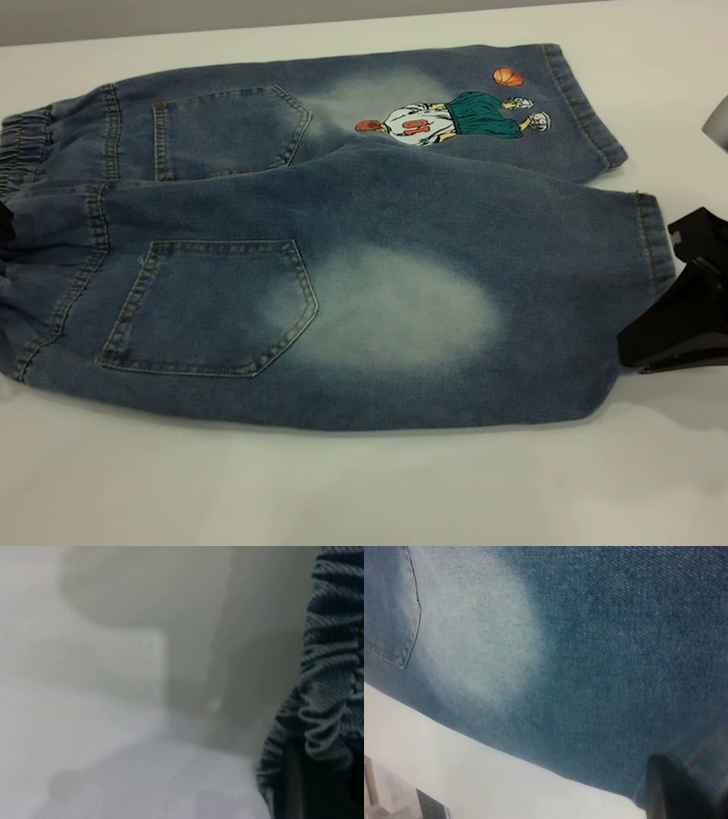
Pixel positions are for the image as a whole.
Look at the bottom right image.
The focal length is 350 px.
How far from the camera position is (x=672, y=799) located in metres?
0.094

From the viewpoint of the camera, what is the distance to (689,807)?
90 mm

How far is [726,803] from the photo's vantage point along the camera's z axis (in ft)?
0.304

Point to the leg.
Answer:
(591, 660)
